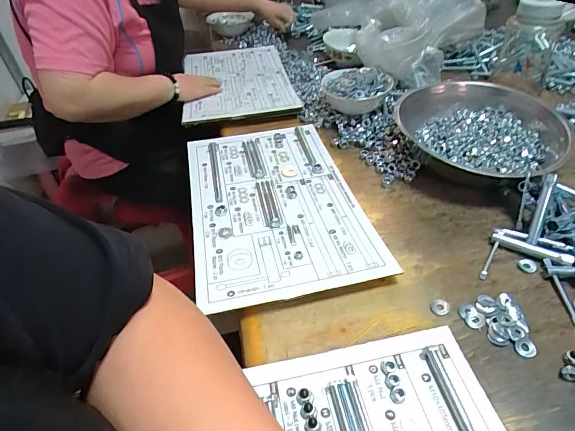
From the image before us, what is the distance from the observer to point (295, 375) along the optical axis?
0.376 meters

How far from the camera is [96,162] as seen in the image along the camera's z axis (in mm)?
878

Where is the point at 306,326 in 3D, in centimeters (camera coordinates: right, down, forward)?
(2.1, 12.3, 42.3)

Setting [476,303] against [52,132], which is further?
[52,132]

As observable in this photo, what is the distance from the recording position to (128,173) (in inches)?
35.16

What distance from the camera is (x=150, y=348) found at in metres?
0.260

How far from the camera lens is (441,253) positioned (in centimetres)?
48.8

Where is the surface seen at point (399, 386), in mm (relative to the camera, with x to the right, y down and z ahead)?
(105, 161, 360)

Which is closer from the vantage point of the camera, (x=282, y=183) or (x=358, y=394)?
(x=358, y=394)

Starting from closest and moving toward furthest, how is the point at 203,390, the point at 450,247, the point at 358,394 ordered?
the point at 203,390 → the point at 358,394 → the point at 450,247

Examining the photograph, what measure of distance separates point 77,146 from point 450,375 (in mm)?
850

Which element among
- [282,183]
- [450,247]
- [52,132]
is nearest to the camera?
[450,247]

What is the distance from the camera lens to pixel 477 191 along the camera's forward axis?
56.2cm

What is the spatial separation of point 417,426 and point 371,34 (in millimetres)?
781

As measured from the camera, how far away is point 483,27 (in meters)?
0.948

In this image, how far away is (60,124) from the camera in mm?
838

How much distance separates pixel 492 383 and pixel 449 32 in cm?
81.2

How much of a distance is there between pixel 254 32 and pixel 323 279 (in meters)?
0.885

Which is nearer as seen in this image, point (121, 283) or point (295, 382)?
point (121, 283)

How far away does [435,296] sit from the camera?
0.441 metres

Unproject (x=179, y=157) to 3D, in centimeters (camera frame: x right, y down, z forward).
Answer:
(-23.9, -13.0, 84.9)

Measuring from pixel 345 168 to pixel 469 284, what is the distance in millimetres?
276

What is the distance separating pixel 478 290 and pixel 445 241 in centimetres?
8.2
